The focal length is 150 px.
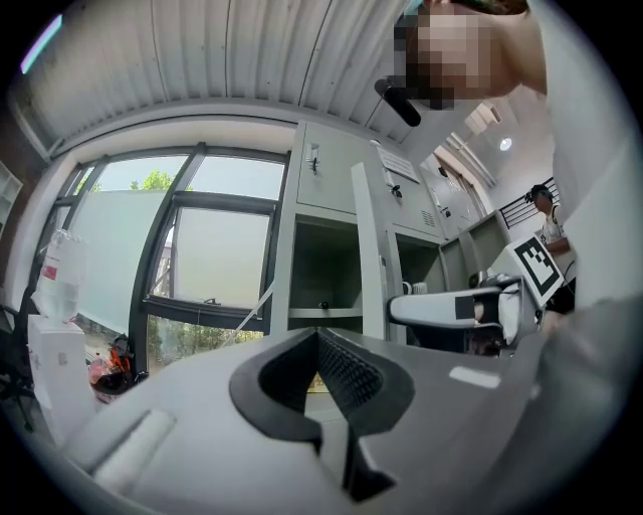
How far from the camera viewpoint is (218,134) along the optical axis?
108.4 cm

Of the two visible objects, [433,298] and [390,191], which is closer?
[433,298]

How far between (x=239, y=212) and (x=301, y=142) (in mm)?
957

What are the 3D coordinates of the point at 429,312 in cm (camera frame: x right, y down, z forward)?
(9.9, 5.1, 11.3)

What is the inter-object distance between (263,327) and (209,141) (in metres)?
1.817

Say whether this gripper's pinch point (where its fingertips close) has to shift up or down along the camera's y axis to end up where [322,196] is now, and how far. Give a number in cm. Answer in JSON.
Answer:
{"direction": "up", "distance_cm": 20.6}

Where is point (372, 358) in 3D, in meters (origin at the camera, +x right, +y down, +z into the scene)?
(0.026, 0.051, 0.064)

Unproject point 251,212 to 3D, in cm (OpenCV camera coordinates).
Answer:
(-56.5, -35.6, 118.6)

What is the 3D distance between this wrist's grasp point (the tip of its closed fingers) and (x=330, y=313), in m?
0.196

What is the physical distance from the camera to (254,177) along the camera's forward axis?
1.289 meters

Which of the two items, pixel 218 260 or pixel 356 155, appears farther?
pixel 218 260

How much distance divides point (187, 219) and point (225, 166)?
0.653 meters

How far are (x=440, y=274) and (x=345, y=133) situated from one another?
0.688 metres

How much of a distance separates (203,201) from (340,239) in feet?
4.006

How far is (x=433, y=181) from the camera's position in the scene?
2.144ft

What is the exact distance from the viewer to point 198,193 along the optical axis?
1014 millimetres

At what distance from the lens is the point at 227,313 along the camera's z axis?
82.7 cm

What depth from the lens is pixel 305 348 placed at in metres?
0.090

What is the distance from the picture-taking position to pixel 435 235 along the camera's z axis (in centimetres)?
48.7

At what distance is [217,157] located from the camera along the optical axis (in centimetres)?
125.2

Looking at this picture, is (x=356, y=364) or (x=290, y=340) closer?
(x=356, y=364)

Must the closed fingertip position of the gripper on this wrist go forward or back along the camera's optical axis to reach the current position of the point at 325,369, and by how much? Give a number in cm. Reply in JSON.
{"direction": "back", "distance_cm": 1.9}

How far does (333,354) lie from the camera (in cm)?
8.5

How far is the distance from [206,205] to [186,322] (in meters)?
0.918

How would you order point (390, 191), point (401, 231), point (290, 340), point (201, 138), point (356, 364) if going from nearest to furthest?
point (356, 364)
point (290, 340)
point (401, 231)
point (390, 191)
point (201, 138)

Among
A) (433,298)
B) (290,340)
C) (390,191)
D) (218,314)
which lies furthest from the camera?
(218,314)

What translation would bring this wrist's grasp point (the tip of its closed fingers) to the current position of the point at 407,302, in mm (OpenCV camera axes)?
(76, -8, 19)
